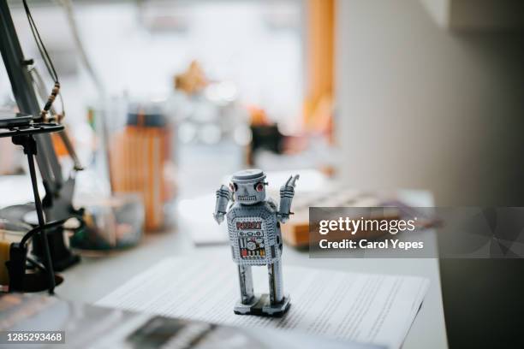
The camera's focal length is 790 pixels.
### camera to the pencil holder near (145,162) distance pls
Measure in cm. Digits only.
86.0

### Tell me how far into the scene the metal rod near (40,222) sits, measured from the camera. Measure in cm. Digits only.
68.8

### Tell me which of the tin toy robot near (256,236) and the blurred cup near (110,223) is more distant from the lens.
blurred cup

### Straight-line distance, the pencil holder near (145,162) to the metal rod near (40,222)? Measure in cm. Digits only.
19.3

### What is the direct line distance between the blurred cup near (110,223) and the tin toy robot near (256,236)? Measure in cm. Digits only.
23.5

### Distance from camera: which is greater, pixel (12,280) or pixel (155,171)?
pixel (155,171)

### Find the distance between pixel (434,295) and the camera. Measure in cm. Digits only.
68.6

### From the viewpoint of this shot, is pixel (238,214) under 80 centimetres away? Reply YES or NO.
YES

